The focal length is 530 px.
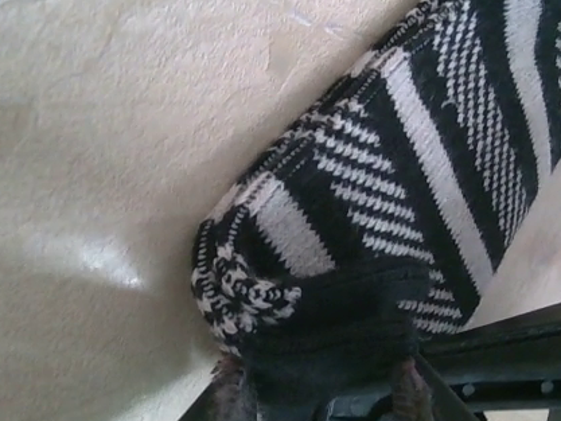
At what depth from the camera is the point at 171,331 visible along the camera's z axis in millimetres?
101

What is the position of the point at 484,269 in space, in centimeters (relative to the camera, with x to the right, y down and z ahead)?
(6.0, 1.7, 15.0)

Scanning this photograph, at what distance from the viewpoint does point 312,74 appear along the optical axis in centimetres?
10.8

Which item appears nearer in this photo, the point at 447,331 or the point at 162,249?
the point at 162,249

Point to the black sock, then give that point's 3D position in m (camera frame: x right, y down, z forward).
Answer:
(456,148), at (0.044, -0.015, 0.128)

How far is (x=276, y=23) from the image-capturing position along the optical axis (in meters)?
0.10

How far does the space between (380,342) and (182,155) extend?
0.05 meters

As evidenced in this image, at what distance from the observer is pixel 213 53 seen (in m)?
0.09

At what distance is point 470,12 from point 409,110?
0.03 metres

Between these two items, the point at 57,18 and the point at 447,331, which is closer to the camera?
the point at 57,18

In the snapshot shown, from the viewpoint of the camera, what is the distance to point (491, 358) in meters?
0.11

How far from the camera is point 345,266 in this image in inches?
4.39

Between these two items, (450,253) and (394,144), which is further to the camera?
(450,253)

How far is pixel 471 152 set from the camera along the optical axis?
0.13 meters

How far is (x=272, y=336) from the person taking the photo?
0.09m

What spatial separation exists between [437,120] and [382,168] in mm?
20

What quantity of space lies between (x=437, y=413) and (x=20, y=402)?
6.5cm

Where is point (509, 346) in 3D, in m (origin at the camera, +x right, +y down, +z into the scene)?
(0.051, 0.030, 0.113)
